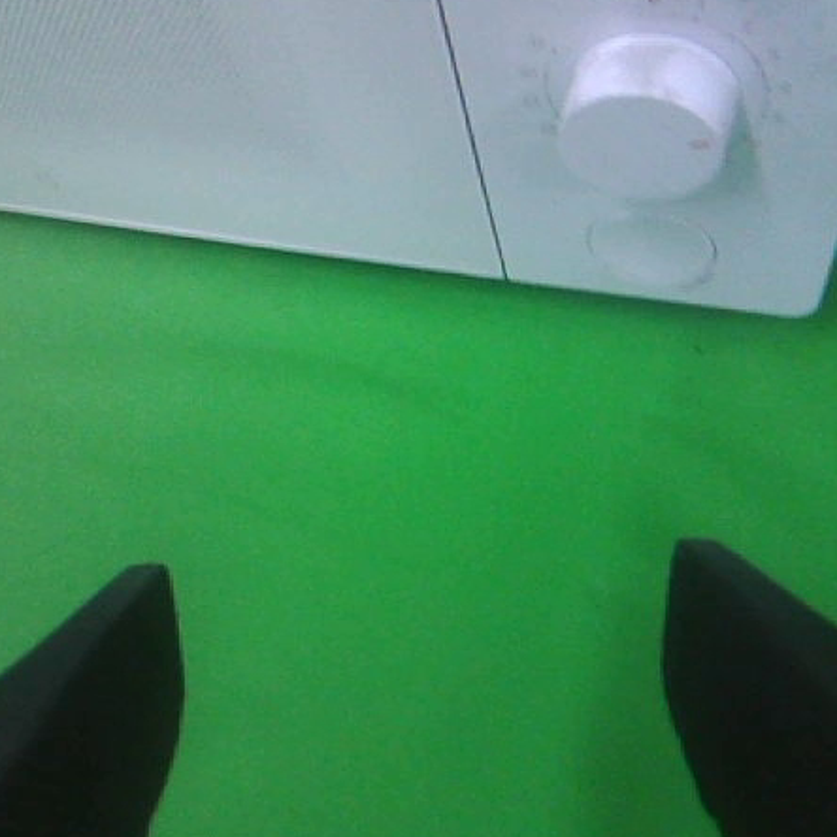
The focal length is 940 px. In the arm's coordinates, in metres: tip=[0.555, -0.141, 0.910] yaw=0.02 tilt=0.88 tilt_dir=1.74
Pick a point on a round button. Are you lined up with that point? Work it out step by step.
Round button: pixel (651, 249)
Where the gripper would land if lowered vertically: (484, 762)
Gap right in the image ~ 0.054 m
Gap up in the image ~ 0.123 m
Image right, in the arm's axes = (cos(yaw), sin(yaw)) = (cos(0.02), sin(0.02)) = (1.000, 0.020)
Image up, in the arm's axes = (-sin(yaw), cos(yaw)) = (-0.020, 1.000)
Move = gap right * image right + gap up * image up = 0.054 * (1.000, 0.020) + 0.123 * (-0.020, 1.000) = (0.052, 0.124) m
Target = tip + move = (0.555, -0.141) + (0.052, 0.124) = (0.607, -0.017) m
Length of the move = sqrt(0.052**2 + 0.124**2) = 0.134 m
Lined up (within 0.02 m)? 0.134 >= 0.02, so no
